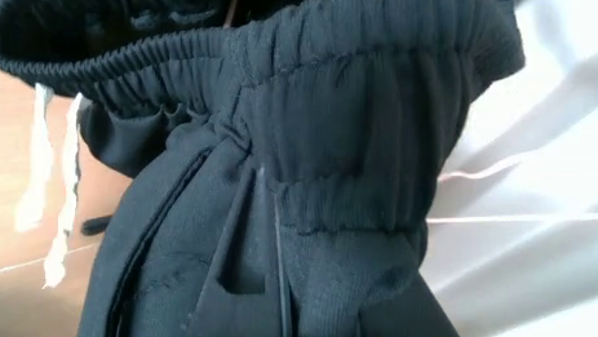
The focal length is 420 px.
Q: I need to know which of the point at column 61, row 302 and the point at column 539, row 305 is farther from the camera.
A: point at column 61, row 302
Q: Please determine how far apart the point at column 71, row 288 and the point at column 539, row 305 are. (in cm) Number only.
A: 106.4
Q: Which has the lower depth value, the point at column 12, row 256 or the point at column 581, row 270?
A: point at column 581, row 270
Q: The point at column 26, row 248 is how far from the camera? (in cm) Number only.
A: 104.9
Q: Determine whether the point at column 71, row 288 is located at a distance greater than 40 centimetres from the camera. Write 1 for yes and 0 for no.
A: 1
Q: Could you tell me how far apart the point at column 7, row 310 and the point at column 581, row 270 really are? (in cm) Number only.
A: 118.8
Q: How long would a straight line from the point at column 61, row 302 to the point at column 26, row 248 be? (in cm) Number only.
A: 17.8
